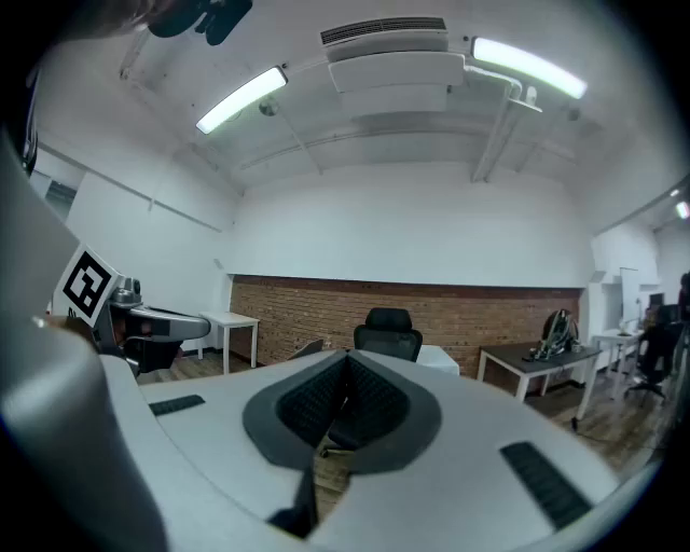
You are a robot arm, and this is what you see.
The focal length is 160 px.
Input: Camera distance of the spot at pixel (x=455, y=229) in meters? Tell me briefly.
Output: The camera is 1.56 meters from the spot at pixel (x=455, y=229).
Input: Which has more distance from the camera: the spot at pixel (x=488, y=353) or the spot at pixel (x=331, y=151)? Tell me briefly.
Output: The spot at pixel (x=331, y=151) is more distant.
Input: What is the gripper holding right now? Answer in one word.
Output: Nothing
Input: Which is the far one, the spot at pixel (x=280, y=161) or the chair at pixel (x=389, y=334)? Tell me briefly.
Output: That's the spot at pixel (x=280, y=161).
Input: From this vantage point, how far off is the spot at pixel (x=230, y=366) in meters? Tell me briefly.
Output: The spot at pixel (x=230, y=366) sits about 1.97 meters away.
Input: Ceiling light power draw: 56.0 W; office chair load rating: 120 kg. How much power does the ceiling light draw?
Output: The ceiling light draws 56.0 W.
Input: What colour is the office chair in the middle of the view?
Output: Black
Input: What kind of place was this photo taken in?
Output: An indoor office or workshop room
